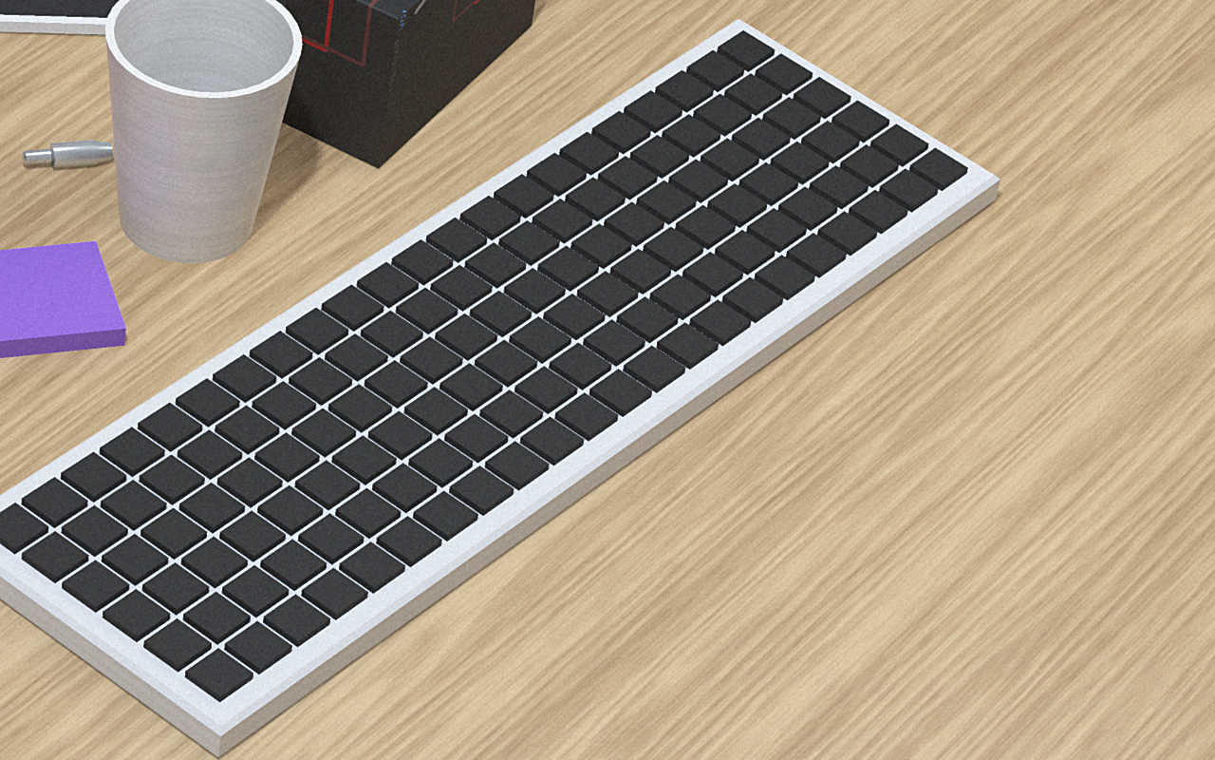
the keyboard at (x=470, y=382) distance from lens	6.0 ft
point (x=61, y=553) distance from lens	5.7 ft
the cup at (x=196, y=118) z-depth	6.0 ft
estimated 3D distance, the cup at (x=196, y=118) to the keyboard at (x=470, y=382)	0.4 ft
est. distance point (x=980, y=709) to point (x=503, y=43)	1.2 ft
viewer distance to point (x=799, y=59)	6.5 ft
